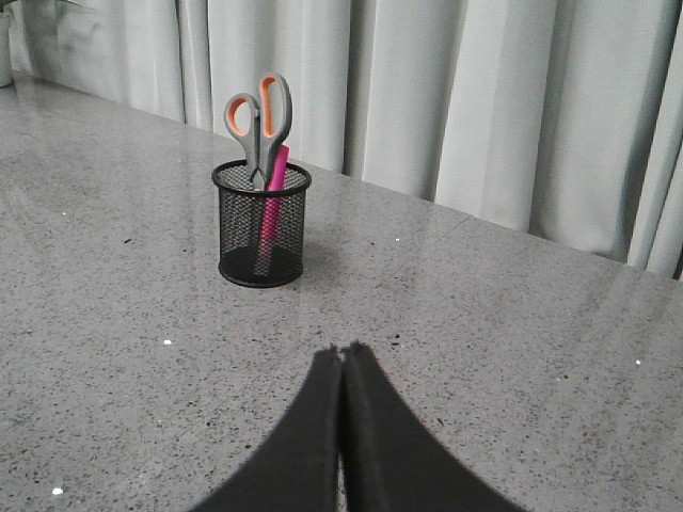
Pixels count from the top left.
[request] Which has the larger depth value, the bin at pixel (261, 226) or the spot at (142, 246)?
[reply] the spot at (142, 246)
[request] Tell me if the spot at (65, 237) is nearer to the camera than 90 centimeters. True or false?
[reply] true
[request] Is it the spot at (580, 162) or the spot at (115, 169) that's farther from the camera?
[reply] the spot at (115, 169)
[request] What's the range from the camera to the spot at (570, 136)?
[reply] 61.1 centimeters
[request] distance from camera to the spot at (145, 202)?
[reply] 63.2 centimeters
